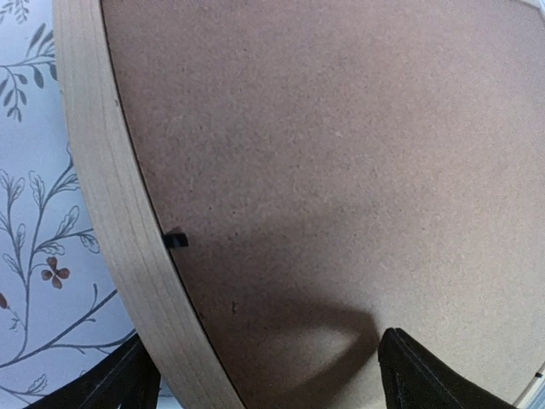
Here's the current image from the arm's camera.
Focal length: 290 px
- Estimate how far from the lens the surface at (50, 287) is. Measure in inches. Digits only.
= 3.4
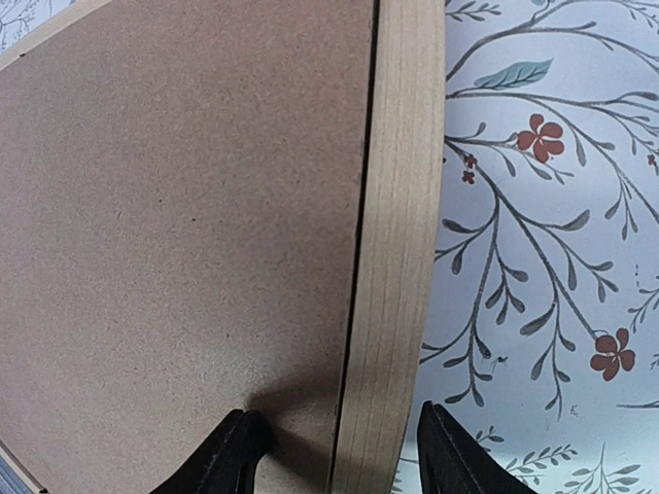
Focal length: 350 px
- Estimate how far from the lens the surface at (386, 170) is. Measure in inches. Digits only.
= 3.5
